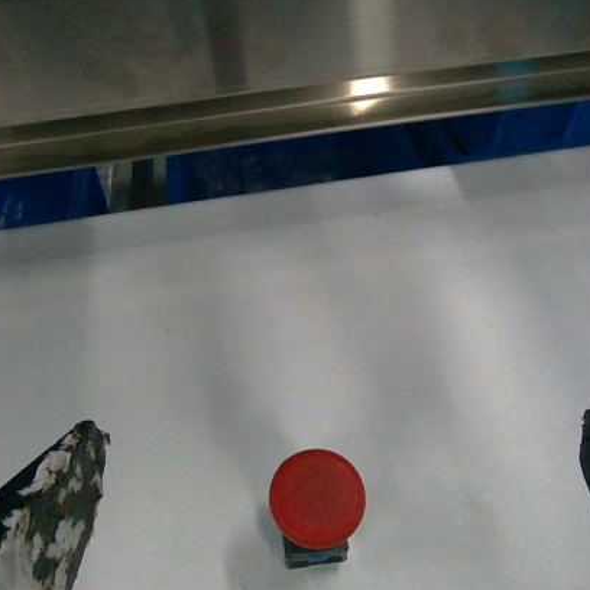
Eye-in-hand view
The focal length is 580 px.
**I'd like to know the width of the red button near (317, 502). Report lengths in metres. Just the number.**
0.038

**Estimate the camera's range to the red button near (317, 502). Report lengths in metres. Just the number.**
0.226

